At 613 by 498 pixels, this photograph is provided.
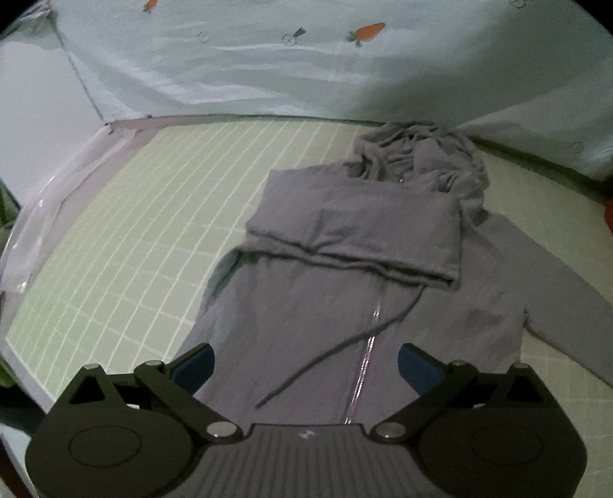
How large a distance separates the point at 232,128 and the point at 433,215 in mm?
496

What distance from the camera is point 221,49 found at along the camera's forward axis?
1.446 feet

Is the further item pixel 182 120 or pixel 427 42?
pixel 182 120

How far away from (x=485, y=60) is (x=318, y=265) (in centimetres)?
46.2

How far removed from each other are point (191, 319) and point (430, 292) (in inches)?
10.52

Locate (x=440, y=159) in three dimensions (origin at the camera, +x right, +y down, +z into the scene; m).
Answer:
(0.223, -0.171, 0.412)

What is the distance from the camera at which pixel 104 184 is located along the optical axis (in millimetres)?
537

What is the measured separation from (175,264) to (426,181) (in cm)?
36.7

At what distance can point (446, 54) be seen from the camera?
34.4 cm

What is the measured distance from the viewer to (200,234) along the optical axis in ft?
1.27

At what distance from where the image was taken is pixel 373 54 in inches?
15.66

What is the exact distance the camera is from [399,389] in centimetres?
23.1

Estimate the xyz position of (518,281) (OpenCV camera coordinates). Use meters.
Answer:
(0.268, 0.025, 0.285)

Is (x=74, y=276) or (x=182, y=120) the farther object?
(x=182, y=120)

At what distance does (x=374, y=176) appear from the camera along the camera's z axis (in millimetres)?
390

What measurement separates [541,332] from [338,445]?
0.33m

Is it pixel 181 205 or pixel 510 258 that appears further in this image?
pixel 181 205

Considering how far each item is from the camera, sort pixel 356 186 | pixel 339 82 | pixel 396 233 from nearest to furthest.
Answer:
1. pixel 396 233
2. pixel 356 186
3. pixel 339 82

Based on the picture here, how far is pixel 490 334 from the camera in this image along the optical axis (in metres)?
0.24

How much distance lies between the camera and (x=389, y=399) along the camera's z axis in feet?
0.74

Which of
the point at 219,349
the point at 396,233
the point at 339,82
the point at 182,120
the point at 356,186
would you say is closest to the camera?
the point at 219,349

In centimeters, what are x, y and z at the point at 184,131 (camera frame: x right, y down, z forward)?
(-31.3, -33.5, 62.4)

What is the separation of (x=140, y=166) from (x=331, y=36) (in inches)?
19.45
